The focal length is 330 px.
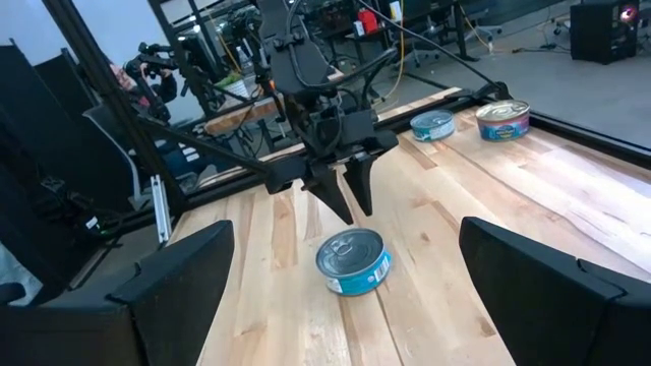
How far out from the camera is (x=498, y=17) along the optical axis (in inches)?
195.74

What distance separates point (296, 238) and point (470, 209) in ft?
0.85

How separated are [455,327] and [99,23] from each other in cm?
438.6

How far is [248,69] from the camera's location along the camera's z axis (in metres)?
2.06

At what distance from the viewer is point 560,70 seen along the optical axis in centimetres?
303.0

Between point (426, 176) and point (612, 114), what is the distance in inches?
91.85

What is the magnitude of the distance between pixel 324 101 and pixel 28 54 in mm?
4272

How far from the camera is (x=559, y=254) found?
7.8 centimetres

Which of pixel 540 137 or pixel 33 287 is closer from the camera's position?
pixel 540 137

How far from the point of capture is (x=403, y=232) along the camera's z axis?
45.2 cm

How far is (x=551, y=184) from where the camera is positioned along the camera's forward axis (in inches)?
17.05

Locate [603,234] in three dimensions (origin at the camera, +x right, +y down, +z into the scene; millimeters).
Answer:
(288, 54, 339)

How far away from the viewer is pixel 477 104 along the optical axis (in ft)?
2.46

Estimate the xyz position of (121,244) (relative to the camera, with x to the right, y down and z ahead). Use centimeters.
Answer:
(-183.6, 57.1, 299.5)

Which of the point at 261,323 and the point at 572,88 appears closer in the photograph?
the point at 261,323

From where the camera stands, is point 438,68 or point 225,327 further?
point 438,68

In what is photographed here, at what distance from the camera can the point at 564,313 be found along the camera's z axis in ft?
0.23
